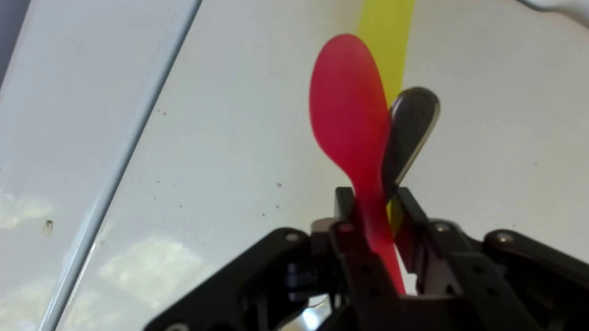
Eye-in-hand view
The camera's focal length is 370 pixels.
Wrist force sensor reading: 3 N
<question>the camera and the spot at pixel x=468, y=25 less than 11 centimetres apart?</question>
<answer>no</answer>
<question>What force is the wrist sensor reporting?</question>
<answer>3 N</answer>
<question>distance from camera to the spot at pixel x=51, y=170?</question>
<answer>around 24.2 centimetres</answer>
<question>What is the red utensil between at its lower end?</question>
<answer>The gripper's jaws</answer>
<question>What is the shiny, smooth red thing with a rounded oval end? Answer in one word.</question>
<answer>Spoon</answer>
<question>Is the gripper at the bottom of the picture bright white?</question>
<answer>No, the gripper is black.</answer>
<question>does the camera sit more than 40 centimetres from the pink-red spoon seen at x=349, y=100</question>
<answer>no</answer>
